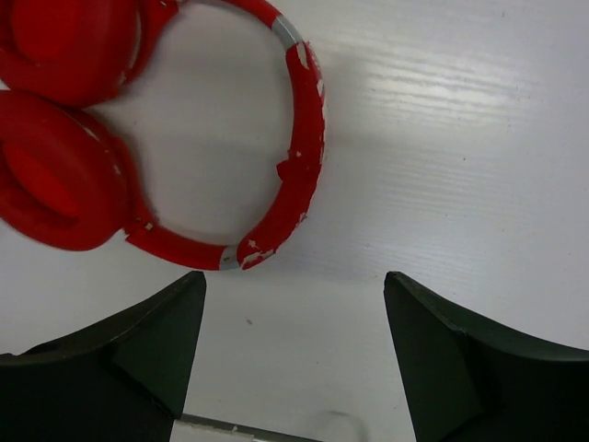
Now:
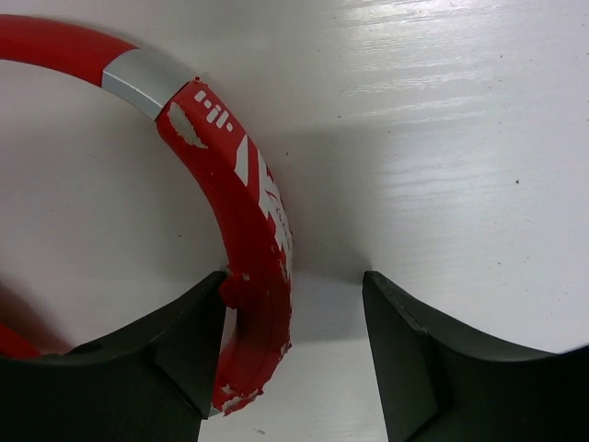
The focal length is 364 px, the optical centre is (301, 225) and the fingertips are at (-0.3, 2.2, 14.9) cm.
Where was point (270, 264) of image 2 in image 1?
[315, 148]
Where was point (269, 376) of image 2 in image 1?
[285, 238]
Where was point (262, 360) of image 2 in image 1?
[286, 221]
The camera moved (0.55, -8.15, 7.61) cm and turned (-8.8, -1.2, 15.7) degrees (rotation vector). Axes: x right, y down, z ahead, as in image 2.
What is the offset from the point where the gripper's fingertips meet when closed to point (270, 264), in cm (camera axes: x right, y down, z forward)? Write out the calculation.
Same point in image 1: (315, 148)
Lens distortion: small
With the camera's turn undone = (315, 148) rotated by (8.8, 1.2, -15.7) degrees = (293, 86)
Disparity in y = 86 - 264 = -178 px
Pixels from centre = 86 - 225 = -139 px
Depth = (focal length * move down - pixels from centre * move ahead) / disparity = (364 * (-8.15) - (-139) * 7.61) / (-178) = (-2966.6 - (-1057.79)) / (-178) = -1908.81 / (-178) = 10.7 cm
Right of the camera = (x - centre x) * depth / focal length = (270 - 301) * 10.7 / 364 = -0.9 cm
Down from the camera = (y - centre y) * depth / focal length = (264 - 225) * 10.7 / 364 = 1.1 cm
Offset = (right, down, depth) - fingertips = (-0.9, 1.1, 10.7) - (-0.3, 2.2, 14.9) = (-0.6, -1.1, -4.2) cm
Between the fingers? no
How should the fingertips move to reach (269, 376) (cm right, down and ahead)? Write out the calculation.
Same point in image 1: (285, 238)
Lens distortion: small
With the camera's turn undone = (285, 238) rotated by (8.8, 1.2, -15.7) degrees = (289, 185)
Disparity in y = 185 - 376 = -191 px
Pixels from centre = 185 - 225 = -40 px
Depth = (focal length * move down - pixels from centre * move ahead) / disparity = (364 * (-8.15) - (-40) * 7.61) / (-191) = (-2966.6 - (-304.4)) / (-191) = -2662.2 / (-191) = 13.9 cm
Right of the camera = (x - centre x) * depth / focal length = (269 - 301) * 13.9 / 364 = -1.2 cm
Down from the camera = (y - centre y) * depth / focal length = (376 - 225) * 13.9 / 364 = 5.8 cm
Offset = (right, down, depth) - fingertips = (-1.2, 5.8, 13.9) - (-0.3, 2.2, 14.9) = (-0.9, 3.6, -1.0) cm
Between the fingers? maybe
